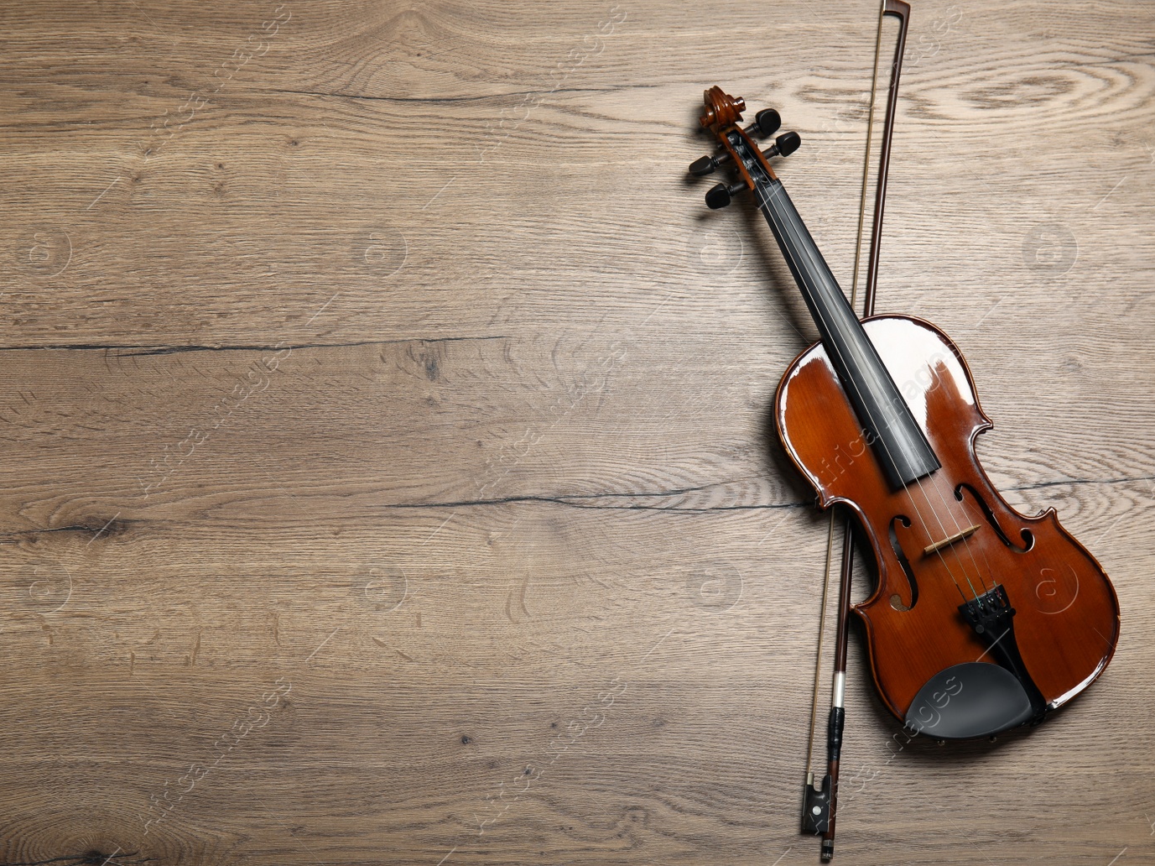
1. I need the length of the black chin rest at <969, 702>.
[A] 18 cm [B] 10 cm
B
2. The violin body at <949, 550> width?
[A] 12 cm [B] 8 cm [C] 18 cm [D] 27 cm
C
3. Tell me how long the violin body at <949, 550> is, end to end.
[A] 36 cm [B] 17 cm
A
